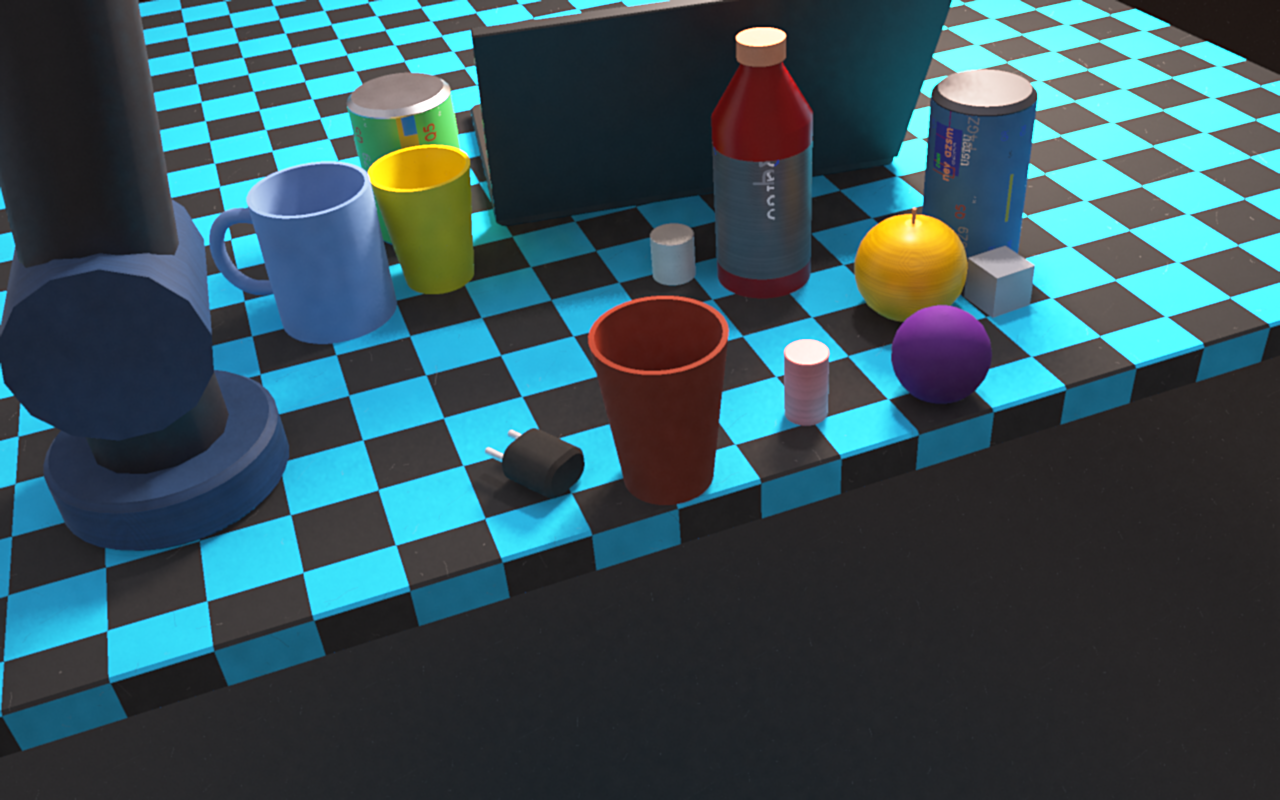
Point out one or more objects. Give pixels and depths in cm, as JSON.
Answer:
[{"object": "ball", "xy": [941, 354], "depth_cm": 68.6}, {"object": "plug", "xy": [541, 462], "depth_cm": 66.8}]

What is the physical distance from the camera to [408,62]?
1221mm

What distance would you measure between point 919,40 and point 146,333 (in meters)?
0.541

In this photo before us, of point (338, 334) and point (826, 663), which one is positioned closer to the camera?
point (338, 334)

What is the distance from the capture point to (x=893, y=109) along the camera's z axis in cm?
90.9

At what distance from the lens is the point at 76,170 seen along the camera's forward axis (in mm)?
566

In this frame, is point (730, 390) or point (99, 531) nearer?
point (99, 531)

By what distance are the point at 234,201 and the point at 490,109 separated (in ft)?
0.980

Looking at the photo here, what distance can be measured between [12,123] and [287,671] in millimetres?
1279

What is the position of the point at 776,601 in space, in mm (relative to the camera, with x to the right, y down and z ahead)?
(194, 286, 1750)

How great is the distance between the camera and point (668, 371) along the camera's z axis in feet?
1.984

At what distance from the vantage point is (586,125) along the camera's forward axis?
85.0cm

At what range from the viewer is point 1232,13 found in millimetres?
3380

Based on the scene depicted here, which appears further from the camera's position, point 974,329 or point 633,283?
point 633,283

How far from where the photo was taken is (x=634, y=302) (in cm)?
65.8

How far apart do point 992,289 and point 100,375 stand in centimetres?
52.3

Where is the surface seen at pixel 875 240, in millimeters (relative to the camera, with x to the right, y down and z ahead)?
(147, -99, 767)

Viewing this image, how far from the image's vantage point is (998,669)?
162.5 centimetres
